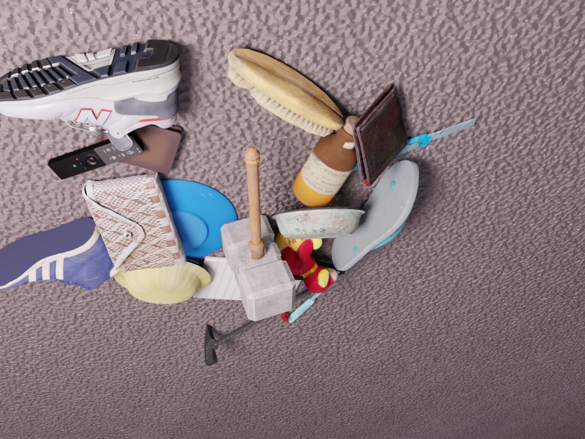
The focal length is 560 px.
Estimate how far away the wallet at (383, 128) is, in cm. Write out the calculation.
Edges: (393, 84), (366, 186)
True size across the view ≈ 15.3 cm
Size in pixels = √((393 - 366)² + (186 - 84)²) = 106 px
Depth = focal length · true size / size in pixels = 560 · 15.3 / 106 = 80.8 cm
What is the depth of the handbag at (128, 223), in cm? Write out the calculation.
Edges: (118, 177), (148, 268)
True size across the view ≈ 15.6 cm
Size in pixels = √((148 - 118)² + (268 - 177)²) = 96 px
Depth = focal length · true size / size in pixels = 560 · 15.6 / 96 = 91.0 cm
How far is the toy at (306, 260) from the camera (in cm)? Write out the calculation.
Edges: (277, 234), (336, 279)
True size across the view ≈ 13.5 cm
Size in pixels = √((336 - 277)² + (279 - 234)²) = 74 px
Depth = focal length · true size / size in pixels = 560 · 13.5 / 74 = 102.2 cm
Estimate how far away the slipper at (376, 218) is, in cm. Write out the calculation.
Edges: (417, 165), (337, 270)
True size across the view ≈ 22.8 cm
Size in pixels = √((417 - 337)² + (270 - 165)²) = 132 px
Depth = focal length · true size / size in pixels = 560 · 22.8 / 132 = 96.7 cm
